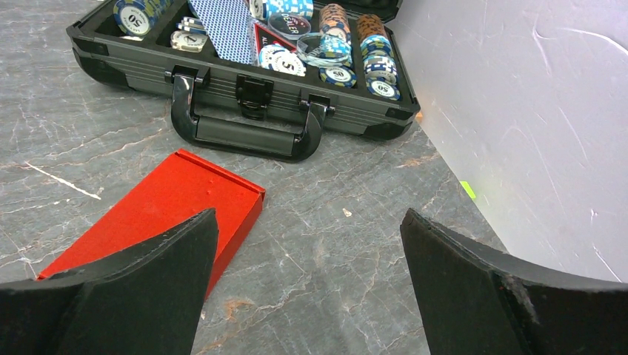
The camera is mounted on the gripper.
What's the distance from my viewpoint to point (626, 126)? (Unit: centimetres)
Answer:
24.6cm
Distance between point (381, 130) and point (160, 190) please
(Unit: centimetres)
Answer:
22.1cm
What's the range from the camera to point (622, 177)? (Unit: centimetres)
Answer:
25.1cm
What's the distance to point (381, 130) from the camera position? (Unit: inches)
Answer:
13.4in
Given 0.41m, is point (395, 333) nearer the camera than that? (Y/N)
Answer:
Y
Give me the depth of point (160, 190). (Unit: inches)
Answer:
9.1in
